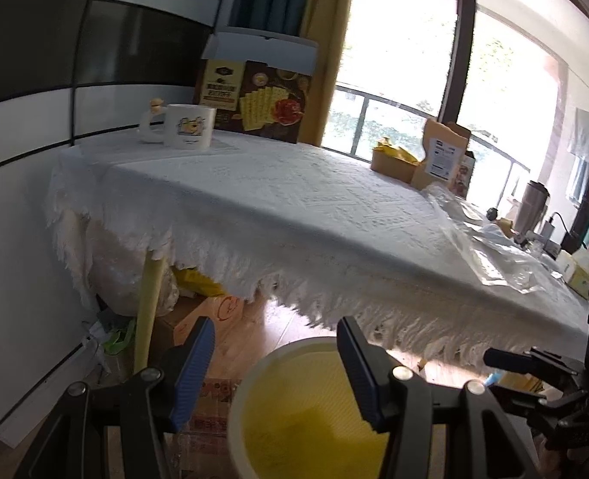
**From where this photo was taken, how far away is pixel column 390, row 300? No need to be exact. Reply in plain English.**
In camera coordinates, pixel column 390, row 300 has a depth of 268 millimetres.

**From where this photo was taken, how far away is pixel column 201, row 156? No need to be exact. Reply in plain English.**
In camera coordinates, pixel column 201, row 156 has a depth of 411 millimetres.

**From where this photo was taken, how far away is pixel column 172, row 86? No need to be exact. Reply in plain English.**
In camera coordinates, pixel column 172, row 86 has a depth of 676 millimetres.

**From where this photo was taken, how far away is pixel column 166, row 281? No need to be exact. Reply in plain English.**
In camera coordinates, pixel column 166, row 281 has a depth of 556 millimetres.

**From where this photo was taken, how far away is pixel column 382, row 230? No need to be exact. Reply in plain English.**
In camera coordinates, pixel column 382, row 230 has a depth of 307 millimetres.

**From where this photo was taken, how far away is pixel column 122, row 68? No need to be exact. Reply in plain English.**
In camera coordinates, pixel column 122, row 68 has a depth of 464 millimetres.

